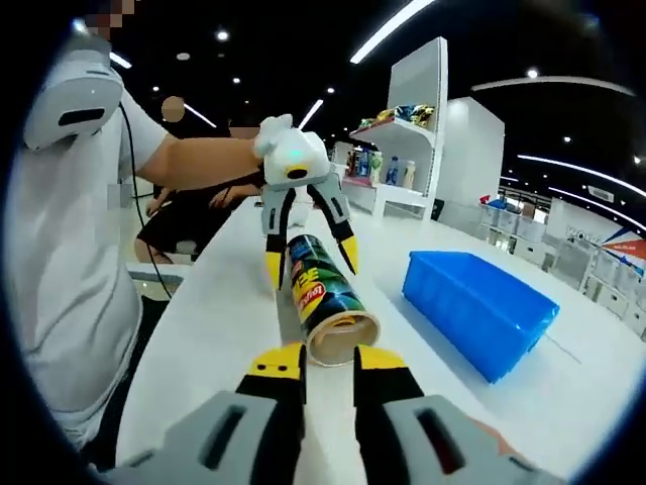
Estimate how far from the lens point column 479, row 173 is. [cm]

240.6 centimetres

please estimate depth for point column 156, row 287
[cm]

35.7 centimetres

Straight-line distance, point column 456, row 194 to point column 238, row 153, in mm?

2878 millimetres

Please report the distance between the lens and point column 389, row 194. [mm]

1052 millimetres

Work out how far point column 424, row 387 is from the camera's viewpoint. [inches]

6.2 inches

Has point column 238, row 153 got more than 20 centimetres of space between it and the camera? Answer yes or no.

yes

